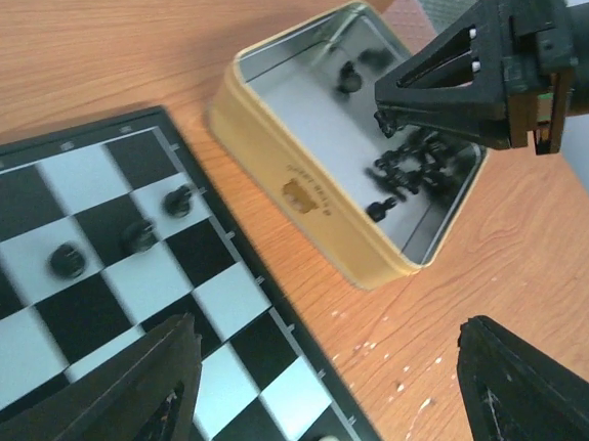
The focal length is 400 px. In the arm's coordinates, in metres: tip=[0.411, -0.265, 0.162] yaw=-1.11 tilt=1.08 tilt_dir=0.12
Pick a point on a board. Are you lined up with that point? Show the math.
Board: at (78, 184)
Where the gripper would land if lowered vertically: (176, 391)
Gap right in the image ≈ -0.072 m
Gap up in the image ≈ 0.091 m
Image right, in the arm's axes = (cos(yaw), sin(yaw)) = (cos(-1.11), sin(-1.11)) = (0.445, -0.896)
Image up, in the arm's axes = (-sin(yaw), cos(yaw)) = (0.896, 0.445)
Move = gap right × image right + gap up × image up = -0.072 × (0.445, -0.896) + 0.091 × (0.896, 0.445) = (0.049, 0.105) m
New position = tip + move = (0.411, -0.265) + (0.049, 0.105) = (0.460, -0.160) m
Distance to move = √(0.049² + 0.105²) = 0.116 m
Lined up (within 0.02 m)? 0.116 ≥ 0.02, so no
